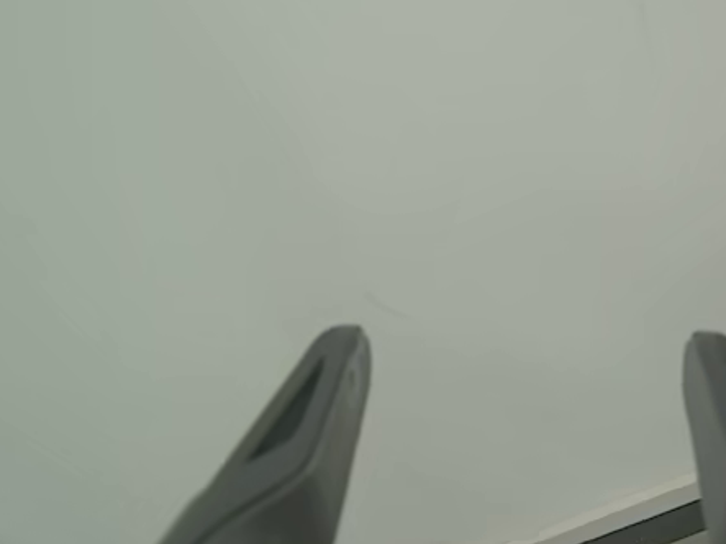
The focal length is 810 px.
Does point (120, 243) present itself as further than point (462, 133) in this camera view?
Yes

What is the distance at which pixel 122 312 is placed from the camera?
823mm

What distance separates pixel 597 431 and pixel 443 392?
0.504 ft

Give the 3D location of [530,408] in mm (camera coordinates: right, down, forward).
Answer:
(157, 131, 748)

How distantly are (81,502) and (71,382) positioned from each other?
163 millimetres

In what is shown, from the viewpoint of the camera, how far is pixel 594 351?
702 millimetres

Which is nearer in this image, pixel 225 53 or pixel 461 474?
pixel 225 53

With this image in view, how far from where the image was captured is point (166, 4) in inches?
26.61

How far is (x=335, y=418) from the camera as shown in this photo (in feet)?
0.312

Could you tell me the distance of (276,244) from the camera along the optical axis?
29.29 inches

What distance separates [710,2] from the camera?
0.553m

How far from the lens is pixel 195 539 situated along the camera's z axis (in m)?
0.080

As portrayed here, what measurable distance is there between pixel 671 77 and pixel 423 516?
20.17 inches

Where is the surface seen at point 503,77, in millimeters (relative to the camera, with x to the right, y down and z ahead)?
(109, -152, 622)

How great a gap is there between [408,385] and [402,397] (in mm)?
15

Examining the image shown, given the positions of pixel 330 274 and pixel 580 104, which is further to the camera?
pixel 330 274

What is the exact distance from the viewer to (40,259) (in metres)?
0.820

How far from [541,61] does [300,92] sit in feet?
0.644

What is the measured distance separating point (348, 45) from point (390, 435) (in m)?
0.375

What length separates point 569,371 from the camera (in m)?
0.719

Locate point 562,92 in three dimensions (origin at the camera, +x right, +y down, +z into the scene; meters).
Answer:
(0.154, -0.141, 0.612)
